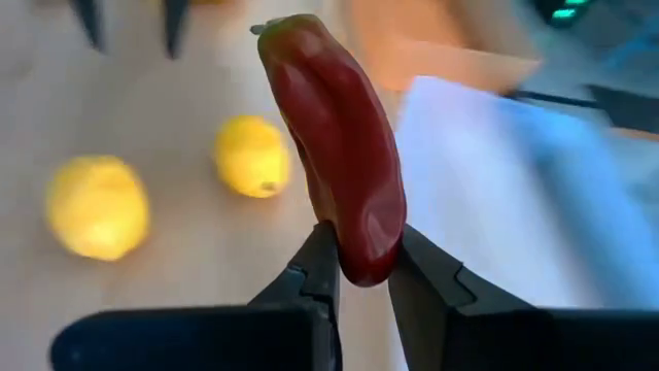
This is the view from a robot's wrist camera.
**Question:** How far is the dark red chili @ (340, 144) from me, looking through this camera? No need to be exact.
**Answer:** The distance between the lens and the dark red chili @ (340, 144) is 92 millimetres.

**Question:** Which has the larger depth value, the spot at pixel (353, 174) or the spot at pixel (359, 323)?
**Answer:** Between the spot at pixel (353, 174) and the spot at pixel (359, 323), the greater distance from the camera belongs to the spot at pixel (359, 323).

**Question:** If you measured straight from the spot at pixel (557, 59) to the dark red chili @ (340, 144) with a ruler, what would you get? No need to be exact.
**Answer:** The distance separating the spot at pixel (557, 59) and the dark red chili @ (340, 144) is roughly 2941 millimetres.

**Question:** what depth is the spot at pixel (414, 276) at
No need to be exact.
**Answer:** Measured from the camera, the spot at pixel (414, 276) is 77 millimetres away.

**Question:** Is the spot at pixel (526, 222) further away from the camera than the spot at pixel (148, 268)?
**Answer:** yes

